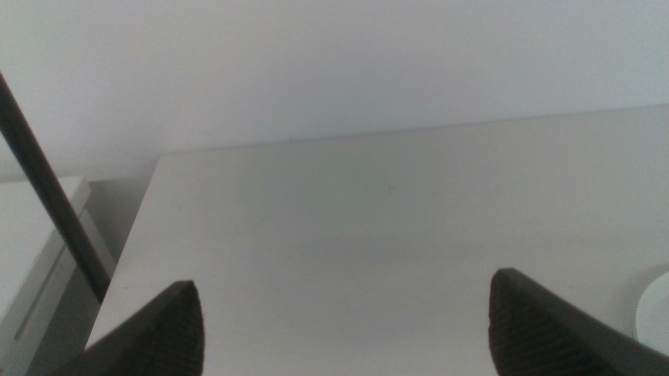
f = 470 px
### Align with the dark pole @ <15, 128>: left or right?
left

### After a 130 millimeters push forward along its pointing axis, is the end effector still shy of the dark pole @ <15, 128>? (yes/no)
Yes

